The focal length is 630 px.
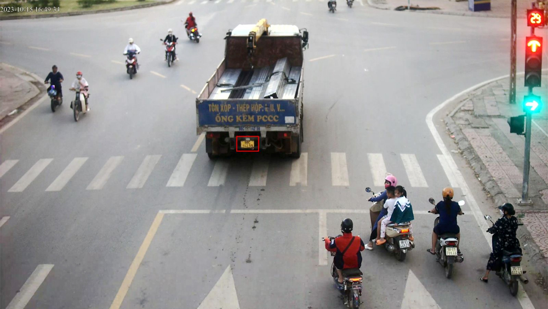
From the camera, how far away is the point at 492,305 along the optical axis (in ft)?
31.1

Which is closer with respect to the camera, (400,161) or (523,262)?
(523,262)

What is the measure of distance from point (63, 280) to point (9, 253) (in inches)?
68.0

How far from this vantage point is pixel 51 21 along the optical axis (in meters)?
39.1

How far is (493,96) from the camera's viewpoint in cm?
2147

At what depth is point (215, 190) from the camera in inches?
563

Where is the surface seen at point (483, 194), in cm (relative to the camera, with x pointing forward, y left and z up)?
(1382, -463, -88)

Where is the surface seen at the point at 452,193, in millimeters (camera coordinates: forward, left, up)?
(10180, -2899, -632)

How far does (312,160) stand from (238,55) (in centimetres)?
533

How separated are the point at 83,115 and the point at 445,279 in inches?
558

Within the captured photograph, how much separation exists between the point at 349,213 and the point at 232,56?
857 centimetres

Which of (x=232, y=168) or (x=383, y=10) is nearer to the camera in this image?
(x=232, y=168)

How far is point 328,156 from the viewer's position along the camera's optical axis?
16359 mm

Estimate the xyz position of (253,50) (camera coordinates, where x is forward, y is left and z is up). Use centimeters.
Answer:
(1848, 59, 307)

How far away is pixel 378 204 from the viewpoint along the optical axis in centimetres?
1136

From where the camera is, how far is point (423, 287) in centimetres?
1002

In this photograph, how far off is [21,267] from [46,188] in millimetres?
4021

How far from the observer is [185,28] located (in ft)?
109

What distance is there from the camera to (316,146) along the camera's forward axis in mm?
17109

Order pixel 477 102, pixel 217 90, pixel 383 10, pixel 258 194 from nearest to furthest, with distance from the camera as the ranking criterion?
pixel 258 194 → pixel 217 90 → pixel 477 102 → pixel 383 10

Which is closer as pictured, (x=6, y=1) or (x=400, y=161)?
(x=400, y=161)

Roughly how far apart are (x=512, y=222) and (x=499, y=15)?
30.8 metres

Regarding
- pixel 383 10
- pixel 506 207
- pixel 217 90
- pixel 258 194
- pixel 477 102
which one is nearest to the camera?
pixel 506 207
